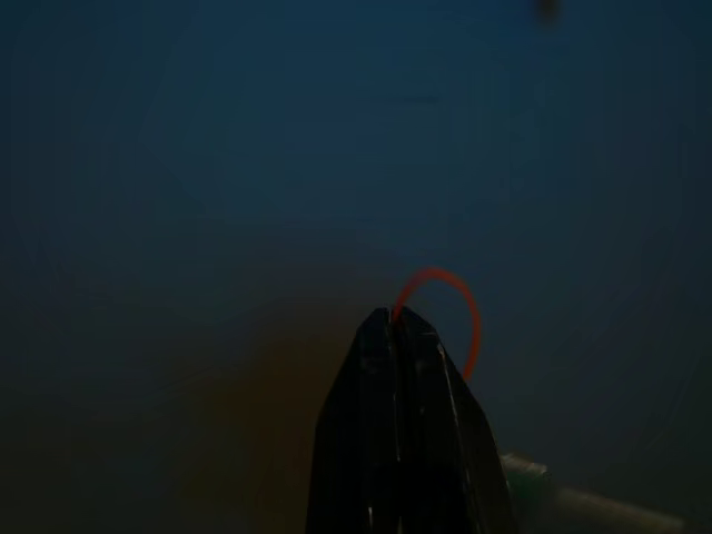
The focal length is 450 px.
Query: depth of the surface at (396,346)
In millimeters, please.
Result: 93
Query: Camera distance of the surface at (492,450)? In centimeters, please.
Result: 7.2
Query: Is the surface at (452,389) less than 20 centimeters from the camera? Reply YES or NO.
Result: YES.
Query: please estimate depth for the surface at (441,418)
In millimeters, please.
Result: 74
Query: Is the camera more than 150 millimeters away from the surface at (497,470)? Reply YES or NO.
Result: NO.
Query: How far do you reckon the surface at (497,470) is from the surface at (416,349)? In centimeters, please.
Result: 2.6
